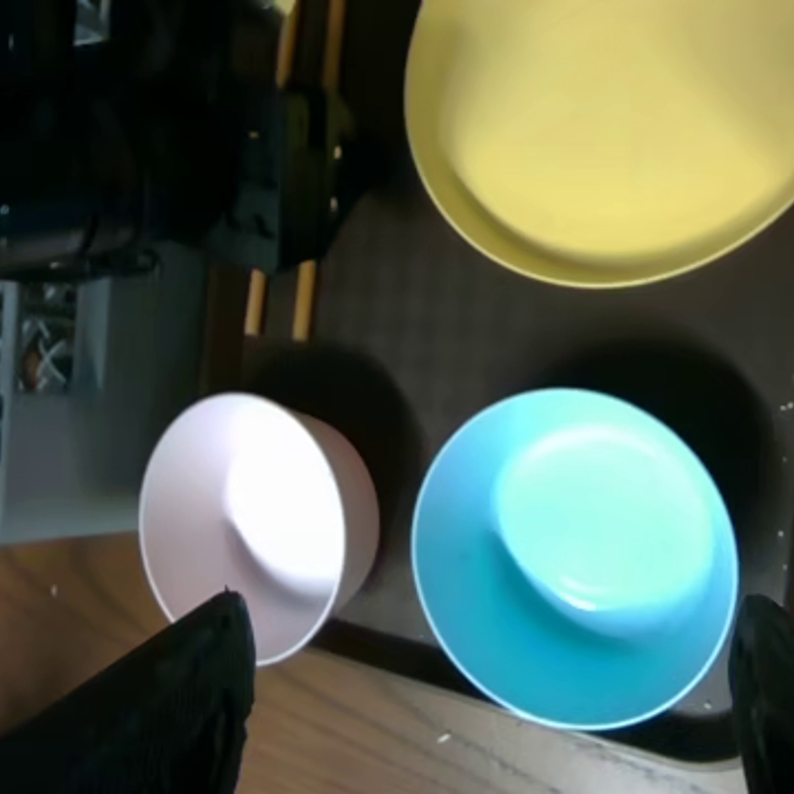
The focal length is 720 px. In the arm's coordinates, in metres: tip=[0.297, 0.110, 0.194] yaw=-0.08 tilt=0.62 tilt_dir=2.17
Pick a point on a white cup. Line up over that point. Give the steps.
White cup: pixel (261, 526)
Going straight down, the gripper lands at: (694, 509)
Error right in the picture ≈ -0.215 m
Error up in the picture ≈ -0.021 m
Picture right, in the arm's axes = (cos(yaw), sin(yaw)) = (cos(-0.08), sin(-0.08)) = (0.997, -0.080)
Picture up, in the arm's axes = (-sin(yaw), cos(yaw)) = (0.080, 0.997)
Move = error right × picture right + error up × picture up = -0.215 × (0.997, -0.080) + (-0.021) × (0.080, 0.997) = (-0.216, -0.004) m
Goal = tip + move = (0.297, 0.110) + (-0.216, -0.004) = (0.081, 0.106) m
Length of the move = √((-0.216)² + (-0.004)²) = 0.216 m
Lined up to begin with (within 0.02 m)? 0.216 ≥ 0.02, so no
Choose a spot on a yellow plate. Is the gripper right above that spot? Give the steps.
Yellow plate: pixel (629, 122)
Going straight down, the gripper lands at: (694, 509)
Error right in the picture ≈ -0.025 m
Error up in the picture ≈ 0.153 m
Picture right, in the arm's axes = (cos(yaw), sin(yaw)) = (cos(-0.08), sin(-0.08)) = (0.997, -0.080)
Picture up, in the arm's axes = (-sin(yaw), cos(yaw)) = (0.080, 0.997)
Move = error right × picture right + error up × picture up = -0.025 × (0.997, -0.080) + 0.153 × (0.080, 0.997) = (-0.013, 0.155) m
Goal = tip + move = (0.297, 0.110) + (-0.013, 0.155) = (0.284, 0.265) m
Length of the move = √((-0.013)² + 0.155²) = 0.156 m
Lined up (within 0.02 m)? 0.156 ≥ 0.02, so no
